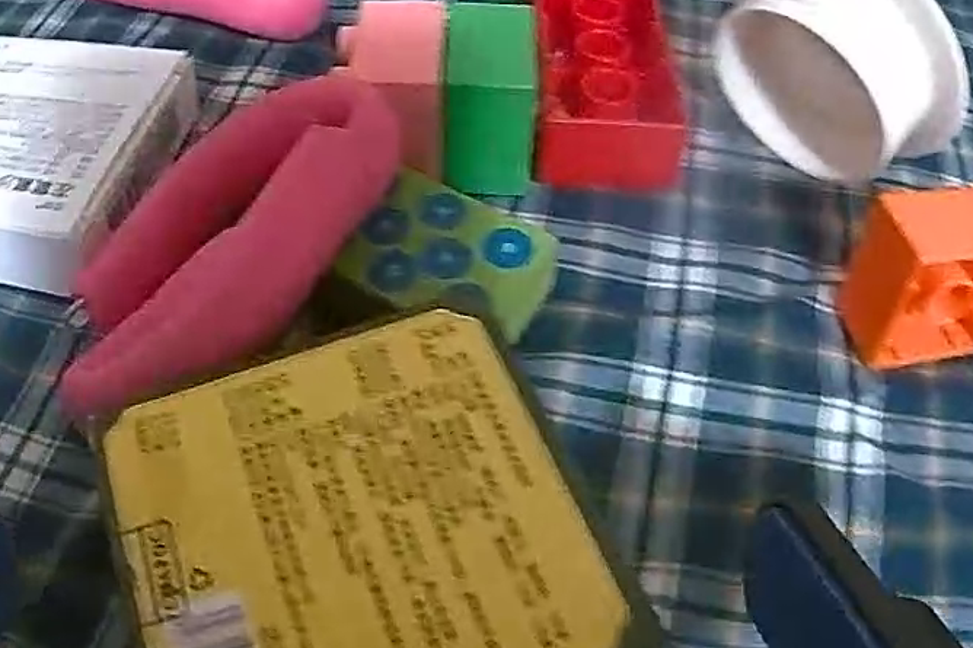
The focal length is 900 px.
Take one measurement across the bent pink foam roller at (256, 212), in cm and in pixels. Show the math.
True size ≈ 8.1 cm
Edge pixels: (79, 421), (367, 83)
Size in the image = sqrt((367 - 79)^2 + (421 - 83)^2) = 444 px
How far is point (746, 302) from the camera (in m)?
0.175
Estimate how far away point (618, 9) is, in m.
0.215
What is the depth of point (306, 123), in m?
0.168
